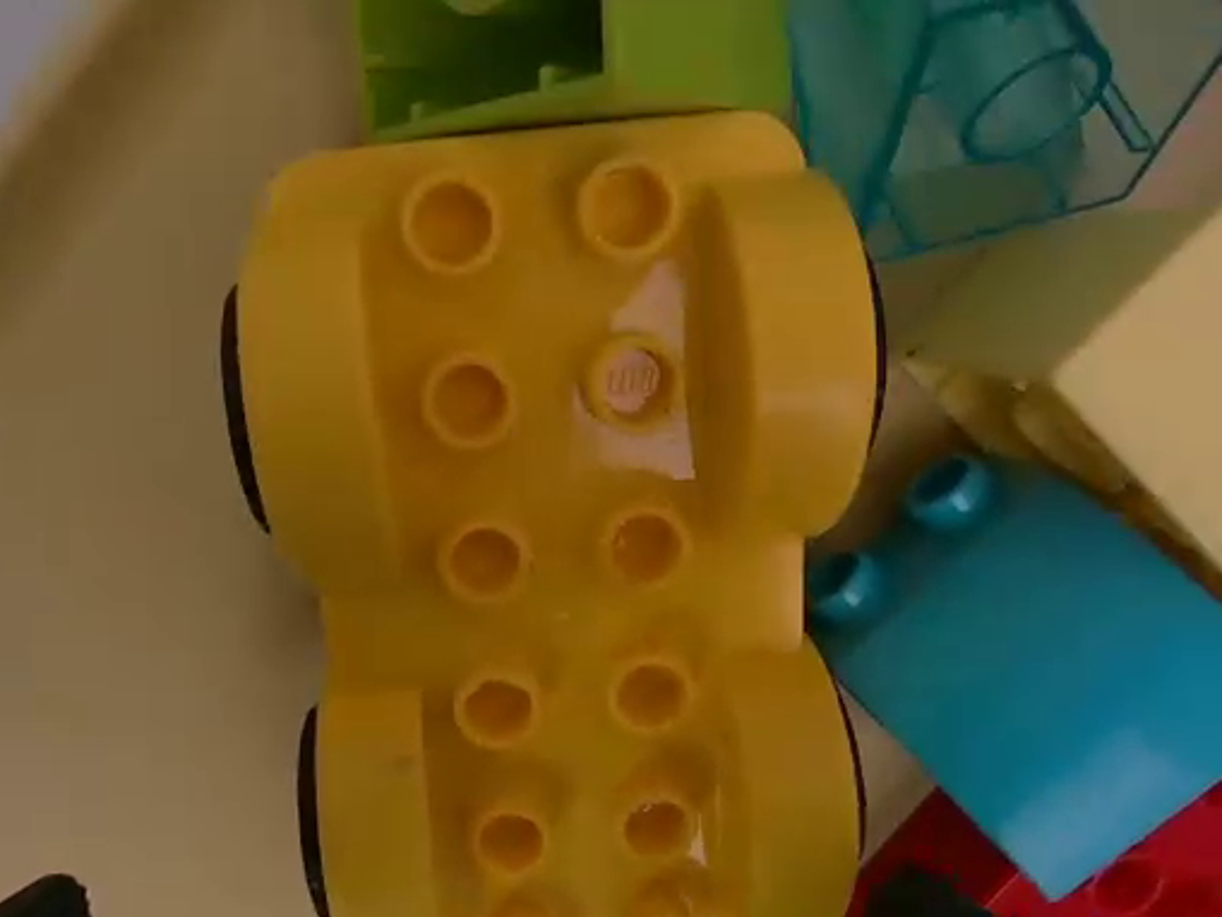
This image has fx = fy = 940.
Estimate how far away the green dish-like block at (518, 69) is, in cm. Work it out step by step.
Physical span ~ 4.2 cm
Endpoints: (363, 69), (788, 69)
Span in the image = 788 - 363 = 425 px
Distance from the camera = focal length * physical span / span in the image = 940 * 4.2 / 425 = 9.3 cm
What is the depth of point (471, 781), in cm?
8.8
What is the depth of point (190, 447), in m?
0.115
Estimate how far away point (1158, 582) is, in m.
0.095
